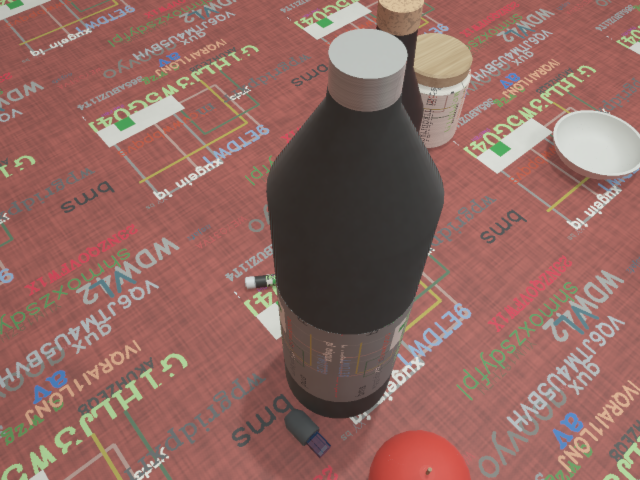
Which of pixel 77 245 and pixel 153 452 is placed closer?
pixel 153 452

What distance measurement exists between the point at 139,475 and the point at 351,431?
16.3 cm

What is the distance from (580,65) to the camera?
0.695 m

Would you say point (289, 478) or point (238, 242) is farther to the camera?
point (238, 242)

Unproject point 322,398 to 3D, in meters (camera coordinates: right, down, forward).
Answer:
(0.002, 0.116, 0.413)

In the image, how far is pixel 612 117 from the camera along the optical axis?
0.606 meters

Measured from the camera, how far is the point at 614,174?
55.9 centimetres

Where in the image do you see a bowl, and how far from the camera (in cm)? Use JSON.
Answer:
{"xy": [597, 144], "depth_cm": 61.4}

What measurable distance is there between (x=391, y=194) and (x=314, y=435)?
25.1 cm

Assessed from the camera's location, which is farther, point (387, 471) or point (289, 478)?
point (289, 478)

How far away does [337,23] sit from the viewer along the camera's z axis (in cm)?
73.9

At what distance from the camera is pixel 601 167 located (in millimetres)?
595

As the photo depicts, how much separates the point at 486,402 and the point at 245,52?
0.496 m

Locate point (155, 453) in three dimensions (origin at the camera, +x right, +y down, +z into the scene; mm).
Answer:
(-125, 163, 429)

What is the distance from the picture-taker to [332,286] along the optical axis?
27.6 cm

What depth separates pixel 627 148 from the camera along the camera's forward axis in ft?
1.964

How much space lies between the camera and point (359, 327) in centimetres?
31.1

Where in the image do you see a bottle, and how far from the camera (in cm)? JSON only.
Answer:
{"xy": [351, 229], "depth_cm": 24.7}

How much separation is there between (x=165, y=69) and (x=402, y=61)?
537 mm
